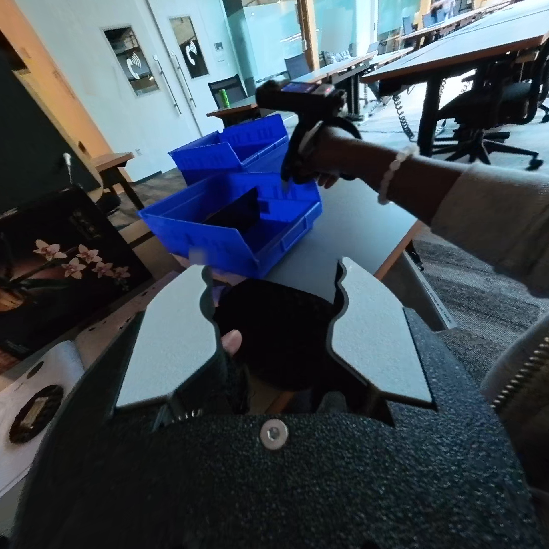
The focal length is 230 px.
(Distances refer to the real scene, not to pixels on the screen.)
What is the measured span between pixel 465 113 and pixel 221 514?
6.942 ft

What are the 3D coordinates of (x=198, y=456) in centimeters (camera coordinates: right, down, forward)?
(-1.5, 3.7, 4.7)

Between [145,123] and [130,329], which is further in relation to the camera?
[145,123]

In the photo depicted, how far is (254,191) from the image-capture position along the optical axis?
1.625 ft

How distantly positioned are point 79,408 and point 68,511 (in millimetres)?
22

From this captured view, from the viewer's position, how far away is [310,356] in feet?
0.784

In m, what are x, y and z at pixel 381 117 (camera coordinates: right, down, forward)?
(1.597, -2.346, 3.445)

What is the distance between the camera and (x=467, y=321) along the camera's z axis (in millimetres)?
932

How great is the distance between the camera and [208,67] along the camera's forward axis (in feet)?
14.693

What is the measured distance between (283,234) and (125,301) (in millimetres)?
320

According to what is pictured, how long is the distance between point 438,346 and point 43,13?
5.377m

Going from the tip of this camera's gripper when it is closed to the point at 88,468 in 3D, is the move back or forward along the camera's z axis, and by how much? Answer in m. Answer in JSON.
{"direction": "back", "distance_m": 0.096}

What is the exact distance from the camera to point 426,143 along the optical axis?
140.6cm

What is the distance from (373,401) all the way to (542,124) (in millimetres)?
3305

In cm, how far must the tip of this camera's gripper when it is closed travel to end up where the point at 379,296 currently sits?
6.8

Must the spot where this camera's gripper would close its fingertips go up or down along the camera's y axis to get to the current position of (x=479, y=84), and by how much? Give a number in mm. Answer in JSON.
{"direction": "up", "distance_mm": 1275}

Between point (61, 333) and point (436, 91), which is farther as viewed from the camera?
point (436, 91)

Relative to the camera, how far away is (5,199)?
15.04 inches

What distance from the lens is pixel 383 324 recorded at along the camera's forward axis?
8.1cm

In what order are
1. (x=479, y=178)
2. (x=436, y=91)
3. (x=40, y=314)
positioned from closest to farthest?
(x=479, y=178)
(x=40, y=314)
(x=436, y=91)

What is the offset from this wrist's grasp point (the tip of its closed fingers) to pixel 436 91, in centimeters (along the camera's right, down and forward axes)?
(87.0, -97.3, 109.3)

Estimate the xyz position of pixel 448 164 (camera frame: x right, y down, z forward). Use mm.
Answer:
(180, -114, 238)

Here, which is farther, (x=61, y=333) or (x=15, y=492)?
(x=61, y=333)

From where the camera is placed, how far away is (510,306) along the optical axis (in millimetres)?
931

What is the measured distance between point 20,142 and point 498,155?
2687 millimetres

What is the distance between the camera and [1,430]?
0.285 meters

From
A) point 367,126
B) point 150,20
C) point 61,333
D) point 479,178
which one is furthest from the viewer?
point 150,20
